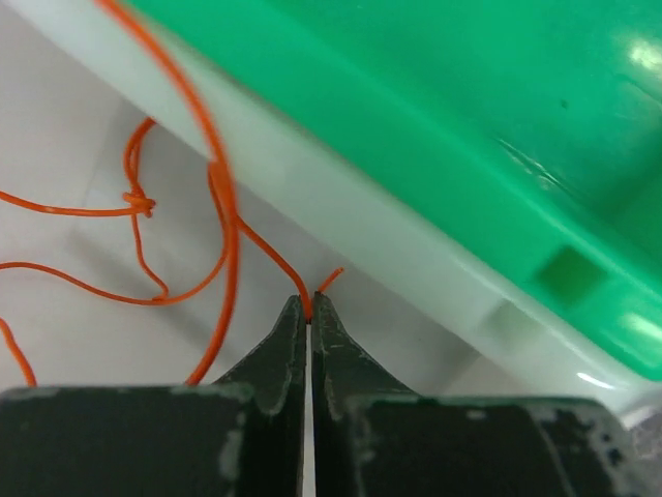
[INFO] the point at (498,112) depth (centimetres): 11.8
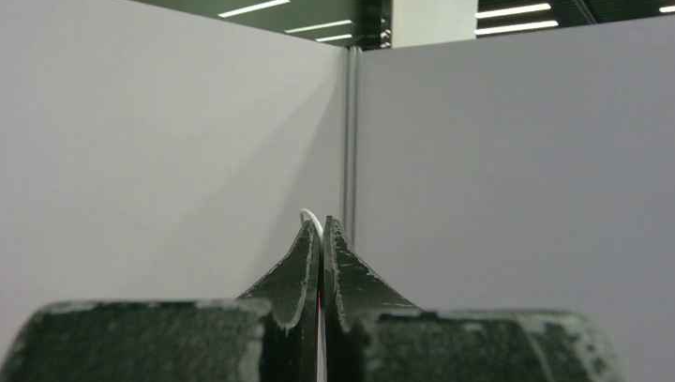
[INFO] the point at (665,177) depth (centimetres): 61.8
